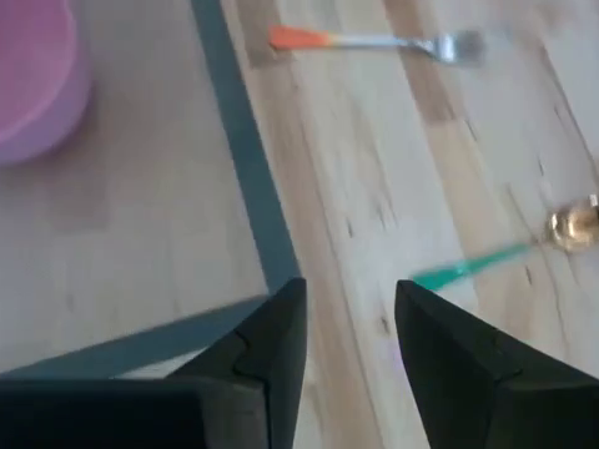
Moving the center of a region of interest from the orange handle near [290, 38] over to the teal handle near [444, 278], is the horizontal move to the left or right? -> Right.
An arrow drawn on the photo from the orange handle near [290, 38] to the teal handle near [444, 278] points which way horizontally, left or right? -> Right.
Which has less clearance from the photo's top edge, the orange handle near [290, 38] or the teal handle near [444, 278]? -> The orange handle.
